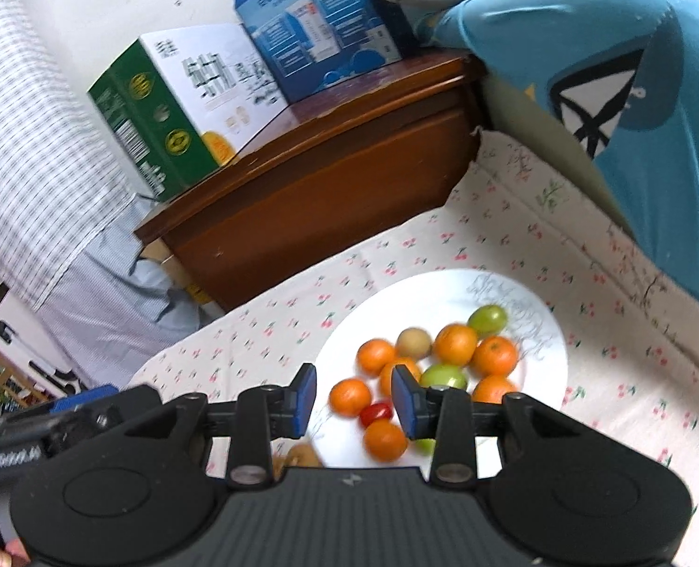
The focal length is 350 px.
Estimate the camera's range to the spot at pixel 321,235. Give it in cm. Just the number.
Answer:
45.3
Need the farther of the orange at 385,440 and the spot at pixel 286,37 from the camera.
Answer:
spot at pixel 286,37
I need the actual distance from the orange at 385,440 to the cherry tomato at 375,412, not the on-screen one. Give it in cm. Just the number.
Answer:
2.9
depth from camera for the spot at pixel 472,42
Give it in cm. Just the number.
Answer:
26.8
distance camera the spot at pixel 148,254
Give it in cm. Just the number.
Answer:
64.5
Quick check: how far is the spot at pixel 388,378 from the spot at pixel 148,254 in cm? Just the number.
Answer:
61.7
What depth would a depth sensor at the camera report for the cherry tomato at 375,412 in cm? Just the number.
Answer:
23.5
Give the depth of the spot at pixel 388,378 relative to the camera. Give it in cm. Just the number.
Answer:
24.2
